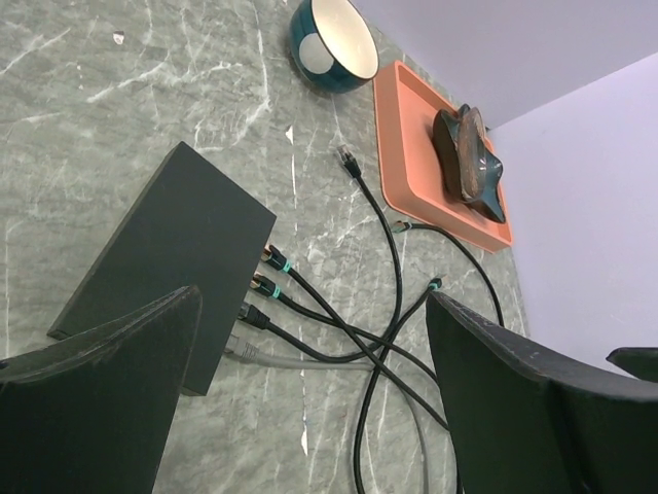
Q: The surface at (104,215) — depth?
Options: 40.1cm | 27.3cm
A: 27.3cm
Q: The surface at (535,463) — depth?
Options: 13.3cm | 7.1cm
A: 7.1cm
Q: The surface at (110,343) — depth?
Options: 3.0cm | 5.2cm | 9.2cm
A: 9.2cm
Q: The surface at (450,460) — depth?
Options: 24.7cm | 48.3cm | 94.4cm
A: 48.3cm
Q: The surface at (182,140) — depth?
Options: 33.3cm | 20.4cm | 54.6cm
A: 33.3cm
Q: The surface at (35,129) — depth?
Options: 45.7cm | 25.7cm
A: 25.7cm
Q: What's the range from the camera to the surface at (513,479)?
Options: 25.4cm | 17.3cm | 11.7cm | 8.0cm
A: 8.0cm
